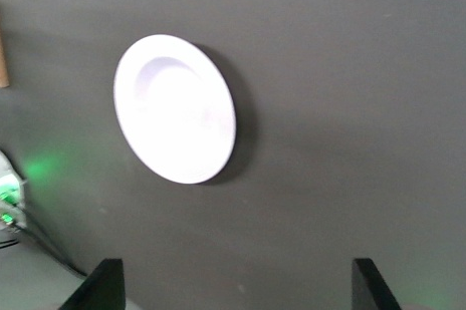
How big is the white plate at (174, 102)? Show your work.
Real span ≈ 21.7 cm
Opposite edges: (140, 40), (209, 178)
Span in the image = √((209 − 140)² + (178 − 40)²) = 154 px
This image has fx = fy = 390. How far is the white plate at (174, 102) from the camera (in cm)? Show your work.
Depth = focal length × real span / span in the image = 390 × 21.7 / 154 = 55.0 cm
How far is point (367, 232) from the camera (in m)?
0.503
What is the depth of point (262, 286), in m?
0.627
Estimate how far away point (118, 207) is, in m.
0.750
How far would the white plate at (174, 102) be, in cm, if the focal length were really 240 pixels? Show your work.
Depth = focal length × real span / span in the image = 240 × 21.7 / 154 = 33.8 cm
